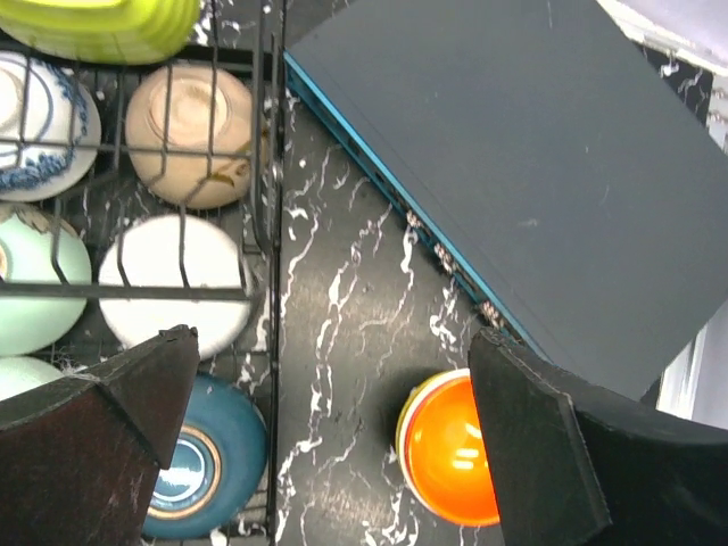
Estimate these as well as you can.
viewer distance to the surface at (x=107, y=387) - 4 inches
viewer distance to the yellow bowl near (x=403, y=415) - 15 inches
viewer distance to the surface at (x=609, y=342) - 18 inches
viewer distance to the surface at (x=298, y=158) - 18 inches
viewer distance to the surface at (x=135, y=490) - 4 inches
